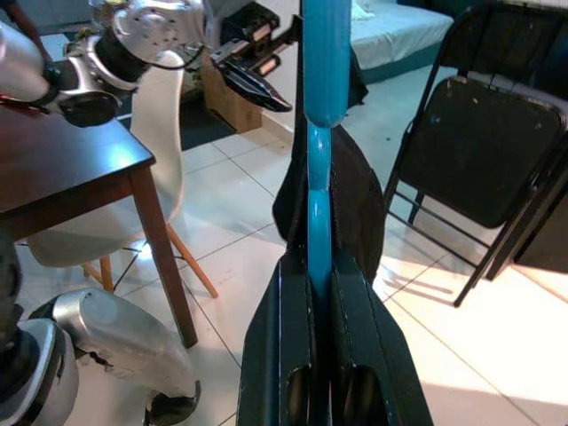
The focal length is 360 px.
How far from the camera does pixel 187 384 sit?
2.219 feet

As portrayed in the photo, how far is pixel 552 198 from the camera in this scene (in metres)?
0.99

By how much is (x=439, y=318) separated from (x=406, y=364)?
3.930ft

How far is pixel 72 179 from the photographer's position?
64.4cm

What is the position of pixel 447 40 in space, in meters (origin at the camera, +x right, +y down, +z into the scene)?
(0.453, -0.455, 0.998)

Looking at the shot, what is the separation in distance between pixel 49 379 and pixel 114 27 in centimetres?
36.9

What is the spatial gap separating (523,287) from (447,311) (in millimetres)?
300

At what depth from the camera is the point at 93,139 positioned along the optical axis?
742mm

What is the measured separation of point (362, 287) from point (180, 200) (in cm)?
90.2

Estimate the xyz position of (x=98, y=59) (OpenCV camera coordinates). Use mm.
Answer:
(-207, -162, 399)

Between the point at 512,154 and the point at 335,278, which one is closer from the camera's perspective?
the point at 335,278

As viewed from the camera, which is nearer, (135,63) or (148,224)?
(135,63)

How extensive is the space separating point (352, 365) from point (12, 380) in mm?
404

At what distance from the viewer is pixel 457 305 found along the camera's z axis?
1.14 m

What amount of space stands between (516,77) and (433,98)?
207 mm

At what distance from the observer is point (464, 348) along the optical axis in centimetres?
105.2

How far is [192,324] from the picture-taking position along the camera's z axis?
102.3cm

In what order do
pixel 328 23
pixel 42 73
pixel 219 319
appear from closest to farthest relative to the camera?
pixel 328 23, pixel 42 73, pixel 219 319

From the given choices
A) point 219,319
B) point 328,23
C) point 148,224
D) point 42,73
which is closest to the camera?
point 328,23

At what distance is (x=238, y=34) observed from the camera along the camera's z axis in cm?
36.5

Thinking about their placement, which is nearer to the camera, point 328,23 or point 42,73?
point 328,23

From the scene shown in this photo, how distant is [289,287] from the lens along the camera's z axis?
80 millimetres

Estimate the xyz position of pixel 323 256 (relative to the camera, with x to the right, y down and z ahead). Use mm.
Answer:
(9, 12, 83)
